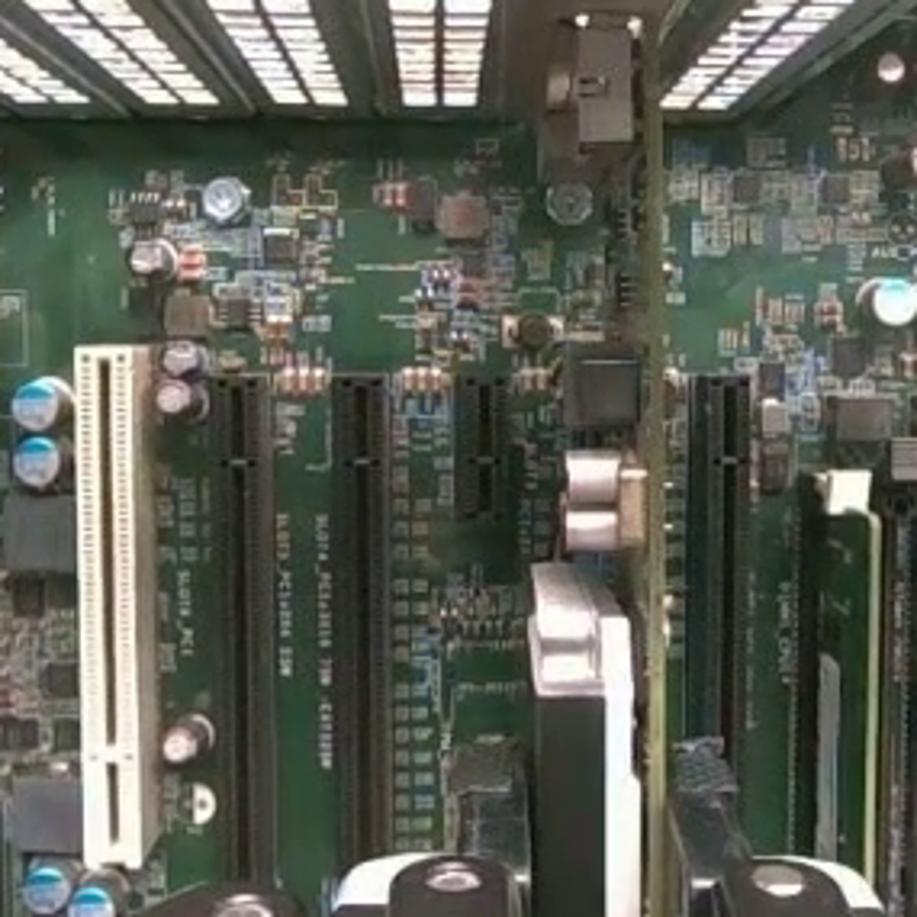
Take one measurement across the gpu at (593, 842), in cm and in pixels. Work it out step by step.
Physical span ≈ 1.1 cm
Opposite edges: (531, 843), (637, 842)
Span in the image = sqrt((637 - 531)^2 + (843 - 842)^2) = 106 px
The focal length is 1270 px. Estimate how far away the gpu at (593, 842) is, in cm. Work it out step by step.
Depth = focal length * physical span / span in the image = 1270 * 1.1 / 106 = 13.2 cm
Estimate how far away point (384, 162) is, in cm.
21.7
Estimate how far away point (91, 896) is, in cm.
21.3
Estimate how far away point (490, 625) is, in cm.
22.2
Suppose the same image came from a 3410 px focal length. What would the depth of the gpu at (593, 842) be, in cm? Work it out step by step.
Depth = focal length * physical span / span in the image = 3410 * 1.1 / 106 = 35.4 cm
